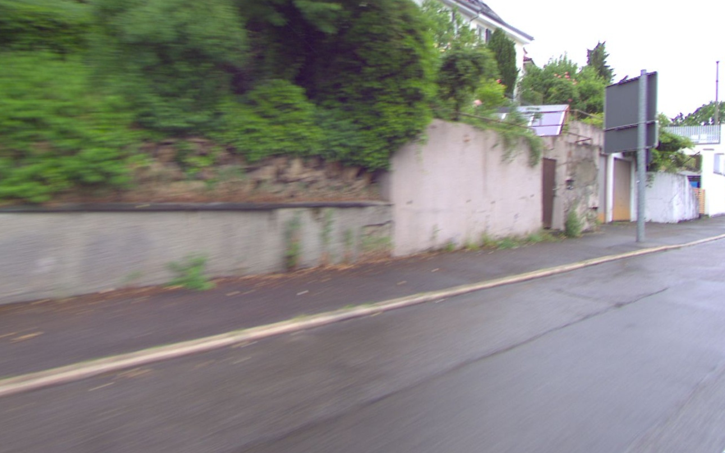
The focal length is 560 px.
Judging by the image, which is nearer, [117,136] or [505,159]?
[117,136]

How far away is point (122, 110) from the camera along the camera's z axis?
6.78m

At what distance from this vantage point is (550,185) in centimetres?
1563

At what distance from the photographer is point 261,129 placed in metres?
8.34

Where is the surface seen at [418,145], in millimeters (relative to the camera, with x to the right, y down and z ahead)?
(1077, -1504, 10910)

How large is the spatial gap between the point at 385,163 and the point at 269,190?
2725mm

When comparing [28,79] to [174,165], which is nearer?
[28,79]

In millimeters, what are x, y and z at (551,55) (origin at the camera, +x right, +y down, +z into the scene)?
(12693, -11175, 38815)

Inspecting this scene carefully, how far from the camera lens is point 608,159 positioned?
2088 centimetres

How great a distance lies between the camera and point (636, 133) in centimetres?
1626

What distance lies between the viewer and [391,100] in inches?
389

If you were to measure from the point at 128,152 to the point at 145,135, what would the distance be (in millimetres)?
454

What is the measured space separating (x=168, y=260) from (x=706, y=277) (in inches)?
350

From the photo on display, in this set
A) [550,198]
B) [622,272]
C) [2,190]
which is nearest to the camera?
[2,190]

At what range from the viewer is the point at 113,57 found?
8.24 meters

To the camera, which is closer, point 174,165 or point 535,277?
point 174,165

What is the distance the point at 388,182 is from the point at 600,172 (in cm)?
980

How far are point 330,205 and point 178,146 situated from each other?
2.77 metres

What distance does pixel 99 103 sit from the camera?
255 inches

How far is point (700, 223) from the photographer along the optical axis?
2312 cm

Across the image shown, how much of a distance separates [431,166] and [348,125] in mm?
2229

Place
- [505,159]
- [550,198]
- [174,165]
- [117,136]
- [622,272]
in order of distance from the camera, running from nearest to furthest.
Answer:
[117,136] → [174,165] → [622,272] → [505,159] → [550,198]

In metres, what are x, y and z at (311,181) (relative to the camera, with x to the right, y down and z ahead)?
(-0.88, -0.74, 9.51)
